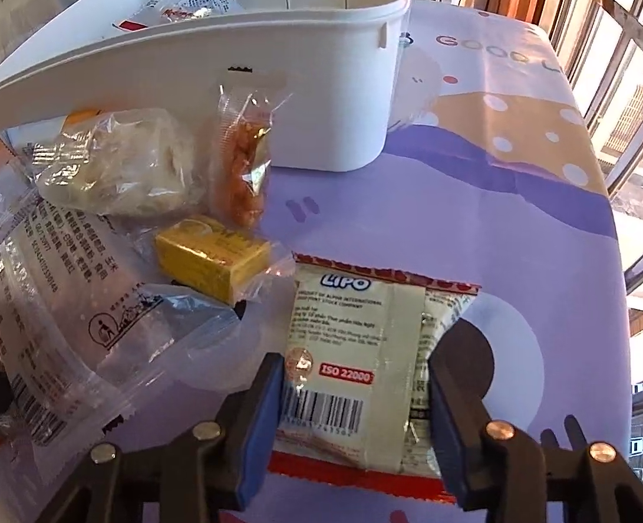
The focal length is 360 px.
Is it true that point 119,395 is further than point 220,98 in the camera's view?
No

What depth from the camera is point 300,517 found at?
102 millimetres

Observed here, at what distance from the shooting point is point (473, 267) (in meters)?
0.144

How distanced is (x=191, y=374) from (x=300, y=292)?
5.6 cm

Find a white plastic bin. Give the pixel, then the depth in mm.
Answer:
(231,56), 117 mm

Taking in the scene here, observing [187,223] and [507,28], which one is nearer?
[187,223]

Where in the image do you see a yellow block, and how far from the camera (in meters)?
(209, 256), 0.129 meters

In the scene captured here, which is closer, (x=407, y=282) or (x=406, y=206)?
(x=407, y=282)

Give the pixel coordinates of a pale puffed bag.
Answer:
(113, 163)

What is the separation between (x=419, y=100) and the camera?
0.672 ft

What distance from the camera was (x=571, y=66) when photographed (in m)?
0.385

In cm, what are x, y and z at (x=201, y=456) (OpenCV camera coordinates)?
(-2.7, 4.2, 6.8)

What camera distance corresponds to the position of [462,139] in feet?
0.605

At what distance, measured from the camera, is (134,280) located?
0.117m

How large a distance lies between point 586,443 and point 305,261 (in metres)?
0.134

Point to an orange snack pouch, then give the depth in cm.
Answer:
[244,167], 13.7 cm

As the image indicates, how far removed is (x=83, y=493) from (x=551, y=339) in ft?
0.538

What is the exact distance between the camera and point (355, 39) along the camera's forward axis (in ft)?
0.339

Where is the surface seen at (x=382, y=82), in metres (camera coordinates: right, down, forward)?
(0.023, -0.070, 0.128)

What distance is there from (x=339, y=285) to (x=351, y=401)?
1.57 inches

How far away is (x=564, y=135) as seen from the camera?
18.5 centimetres
